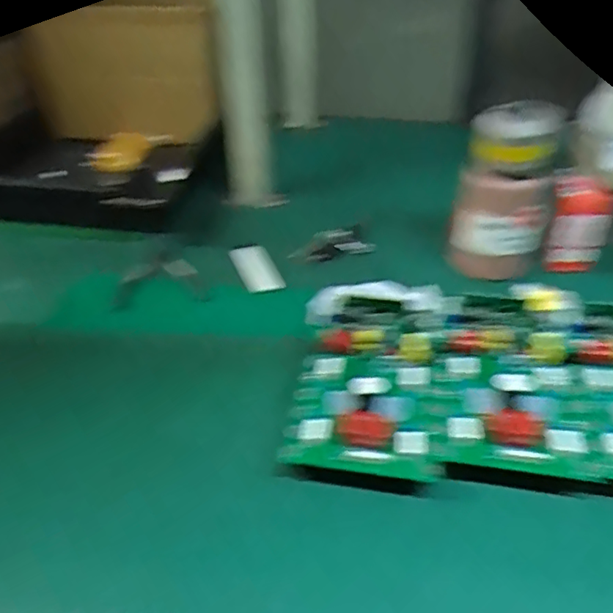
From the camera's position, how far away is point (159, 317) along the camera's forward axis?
2.401 feet

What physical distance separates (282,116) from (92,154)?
14.42 inches

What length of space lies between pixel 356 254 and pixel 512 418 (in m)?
0.372

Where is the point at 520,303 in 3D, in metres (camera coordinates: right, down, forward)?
(0.229, -0.003, 0.612)

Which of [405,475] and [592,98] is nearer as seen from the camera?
[405,475]

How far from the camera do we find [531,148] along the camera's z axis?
0.670 metres

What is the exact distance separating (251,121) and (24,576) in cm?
64.9

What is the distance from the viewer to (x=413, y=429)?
493 millimetres

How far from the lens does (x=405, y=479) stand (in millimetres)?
478

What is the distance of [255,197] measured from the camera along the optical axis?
0.927 meters

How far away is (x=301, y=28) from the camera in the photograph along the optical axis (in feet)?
3.445

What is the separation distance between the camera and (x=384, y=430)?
487mm

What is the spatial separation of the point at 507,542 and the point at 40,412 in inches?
19.32

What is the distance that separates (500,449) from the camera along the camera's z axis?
0.476 meters

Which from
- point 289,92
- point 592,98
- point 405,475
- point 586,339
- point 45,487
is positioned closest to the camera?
point 405,475

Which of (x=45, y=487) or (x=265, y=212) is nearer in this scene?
(x=45, y=487)

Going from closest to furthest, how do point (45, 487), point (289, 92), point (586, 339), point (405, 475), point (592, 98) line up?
point (405, 475), point (586, 339), point (45, 487), point (592, 98), point (289, 92)

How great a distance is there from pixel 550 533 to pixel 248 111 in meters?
0.647

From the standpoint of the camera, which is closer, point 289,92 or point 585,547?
point 585,547

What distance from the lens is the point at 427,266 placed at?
0.843 m

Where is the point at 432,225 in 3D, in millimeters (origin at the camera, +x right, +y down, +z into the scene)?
(183, -118, 828)

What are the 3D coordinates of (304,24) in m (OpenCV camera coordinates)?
(-0.003, -0.523, 1.060)

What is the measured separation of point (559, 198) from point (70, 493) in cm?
67.6
